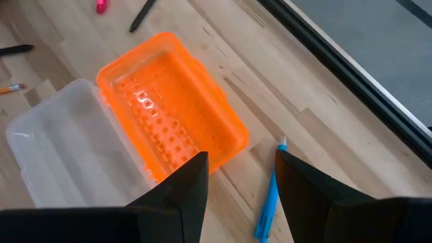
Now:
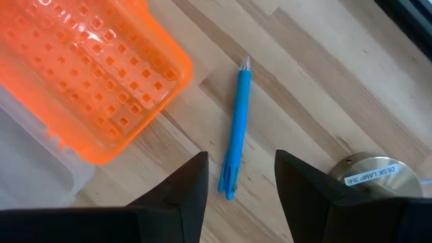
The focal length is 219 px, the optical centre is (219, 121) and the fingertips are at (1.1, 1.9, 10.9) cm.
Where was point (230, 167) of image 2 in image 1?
[266, 216]
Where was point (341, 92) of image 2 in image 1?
[353, 171]
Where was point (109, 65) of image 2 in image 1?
[190, 129]
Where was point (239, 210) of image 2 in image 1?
out of view
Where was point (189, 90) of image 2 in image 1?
[241, 154]
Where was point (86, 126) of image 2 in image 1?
[164, 168]
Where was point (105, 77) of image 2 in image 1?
[185, 137]
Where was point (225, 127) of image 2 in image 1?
[265, 186]
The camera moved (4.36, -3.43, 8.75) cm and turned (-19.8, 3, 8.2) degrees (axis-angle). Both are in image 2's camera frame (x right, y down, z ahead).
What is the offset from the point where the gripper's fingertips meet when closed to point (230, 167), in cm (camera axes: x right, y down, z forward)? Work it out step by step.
In image 1: (266, 216)
Lens distortion: small
Corrected for the turn = (266, 216) rotated by (19.8, -3, -8.2) degrees = (258, 129)
Parallax in y = 129 − 167 = -38 px
Pixels from centre = 129 − 121 = 8 px
Depth = (focal length × move down − pixels from centre × move ahead) / parallax = (219 × (-3.43) − 8 × 8.75) / (-38) = (-751.17 − 70) / (-38) = -821.17 / (-38) = 21.6 cm
Right of the camera = (x − centre x) × depth / focal length = (230 − 219) × 21.6 / 219 = 1.1 cm
Down from the camera = (y − centre y) × depth / focal length = (167 − 121) × 21.6 / 219 = 4.5 cm
Offset = (right, down, depth) − fingertips = (1.1, 4.5, 21.6) − (1.1, 1.9, 10.9) = (0.0, 2.6, 10.7) cm
Would the fingertips close on that exact spot? no
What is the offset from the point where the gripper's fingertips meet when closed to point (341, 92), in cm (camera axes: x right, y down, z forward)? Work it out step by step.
In image 1: (353, 171)
Lens distortion: small
Corrected for the turn = (353, 171) rotated by (19.8, -3, -8.2) degrees = (337, 76)
Parallax in y = 76 − 92 = -16 px
Pixels from centre = 76 − 121 = -45 px
Depth = (focal length × move down − pixels from centre × move ahead) / parallax = (219 × (-3.43) − (-45) × 8.75) / (-16) = (-751.17 − (-393.75)) / (-16) = -357.42 / (-16) = 22.3 cm
Right of the camera = (x − centre x) × depth / focal length = (341 − 219) × 22.3 / 219 = 12.4 cm
Down from the camera = (y − centre y) × depth / focal length = (92 − 121) × 22.3 / 219 = -3.0 cm
Offset = (right, down, depth) − fingertips = (12.4, -3.0, 22.3) − (1.1, 1.9, 10.9) = (11.3, -4.9, 11.4) cm
Would the fingertips close on that exact spot? no
